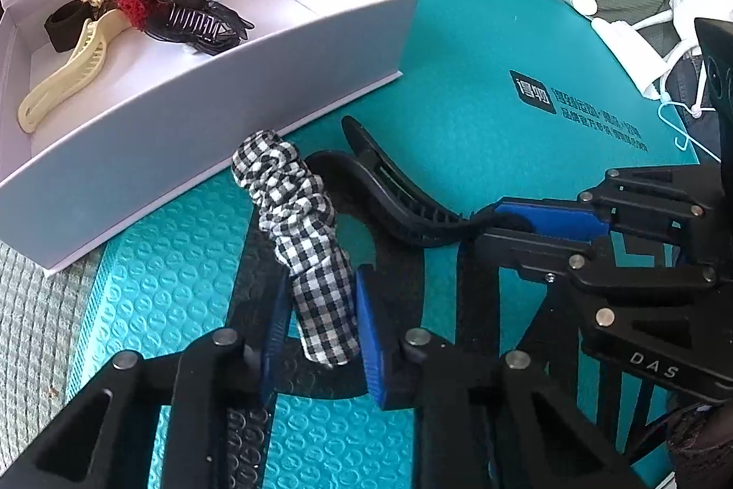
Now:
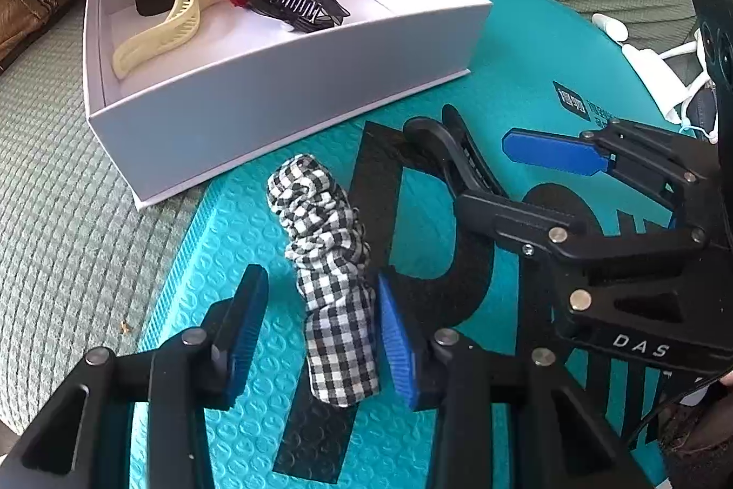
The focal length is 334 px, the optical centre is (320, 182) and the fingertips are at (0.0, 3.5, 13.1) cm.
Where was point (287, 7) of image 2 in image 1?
[186, 27]
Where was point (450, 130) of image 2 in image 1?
[357, 152]
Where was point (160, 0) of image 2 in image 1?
[71, 35]
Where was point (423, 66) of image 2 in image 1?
[344, 75]
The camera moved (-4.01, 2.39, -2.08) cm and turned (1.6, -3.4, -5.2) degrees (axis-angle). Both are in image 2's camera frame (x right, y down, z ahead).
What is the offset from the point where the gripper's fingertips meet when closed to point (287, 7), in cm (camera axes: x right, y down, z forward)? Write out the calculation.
In image 1: (186, 27)
Lens distortion: too large to triangulate
Depth ≈ 20.3 cm
Right of the camera ≈ -2.3 cm
Down from the camera ≈ -11.9 cm
From the fingertips = (right, down, depth) - fingertips = (-2.3, -11.9, 20.3) - (0.0, 3.5, 13.1) = (-2.3, -15.4, 7.2) cm
Between the fingers? no
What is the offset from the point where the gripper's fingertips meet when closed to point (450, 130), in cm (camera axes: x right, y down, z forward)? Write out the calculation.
In image 1: (357, 152)
Lens distortion: too large to triangulate
Depth ≈ 16.6 cm
Right of the camera ≈ 6.9 cm
Down from the camera ≈ -2.8 cm
From the fingertips = (right, down, depth) - fingertips = (6.9, -2.8, 16.6) - (0.0, 3.5, 13.1) = (6.9, -6.3, 3.5) cm
Between the fingers? no
